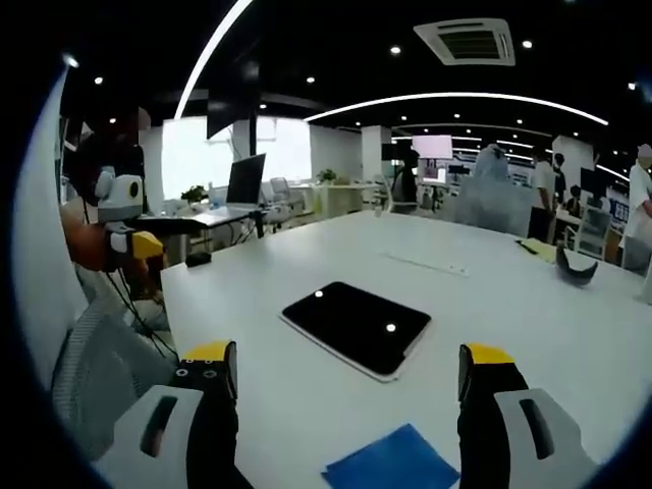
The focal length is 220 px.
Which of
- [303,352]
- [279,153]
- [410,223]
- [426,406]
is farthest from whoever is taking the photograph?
[279,153]

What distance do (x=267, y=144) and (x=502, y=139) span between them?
6632 millimetres

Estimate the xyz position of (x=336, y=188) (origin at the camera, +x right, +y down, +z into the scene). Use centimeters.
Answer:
(-4.4, -120.4, 415.6)

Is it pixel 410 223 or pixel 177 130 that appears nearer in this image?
pixel 410 223

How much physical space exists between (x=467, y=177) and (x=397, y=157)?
121.83 inches

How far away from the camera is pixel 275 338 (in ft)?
1.03

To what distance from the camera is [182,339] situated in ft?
0.93

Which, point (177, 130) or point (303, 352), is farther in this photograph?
point (177, 130)

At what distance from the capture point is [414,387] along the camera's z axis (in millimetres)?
216

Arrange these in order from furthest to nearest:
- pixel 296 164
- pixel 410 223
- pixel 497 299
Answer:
pixel 296 164
pixel 410 223
pixel 497 299

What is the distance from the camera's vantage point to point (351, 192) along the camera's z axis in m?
4.46

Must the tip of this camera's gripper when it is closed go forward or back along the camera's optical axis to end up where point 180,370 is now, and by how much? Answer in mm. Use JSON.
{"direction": "back", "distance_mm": 63}

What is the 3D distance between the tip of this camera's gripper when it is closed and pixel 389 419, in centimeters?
14.8

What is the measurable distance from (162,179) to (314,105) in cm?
369.7

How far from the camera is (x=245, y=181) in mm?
915

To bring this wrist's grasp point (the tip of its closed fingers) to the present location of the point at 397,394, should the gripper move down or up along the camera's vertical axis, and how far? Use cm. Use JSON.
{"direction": "down", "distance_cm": 12.0}

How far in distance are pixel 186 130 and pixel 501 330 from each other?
515.1cm

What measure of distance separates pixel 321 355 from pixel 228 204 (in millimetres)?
1009

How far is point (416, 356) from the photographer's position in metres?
0.27

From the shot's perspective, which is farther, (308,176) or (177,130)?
(308,176)

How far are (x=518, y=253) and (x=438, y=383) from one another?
2.216 feet

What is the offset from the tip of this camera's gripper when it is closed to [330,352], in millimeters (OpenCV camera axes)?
(-23, 94, 157)

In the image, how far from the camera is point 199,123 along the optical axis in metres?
3.24

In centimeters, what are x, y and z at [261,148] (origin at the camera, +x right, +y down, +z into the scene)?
(-185.5, -242.3, 448.9)

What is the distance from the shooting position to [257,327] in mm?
337

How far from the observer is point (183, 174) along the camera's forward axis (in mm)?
3314

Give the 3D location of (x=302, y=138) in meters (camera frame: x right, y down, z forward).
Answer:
(-0.992, -3.002, 5.170)
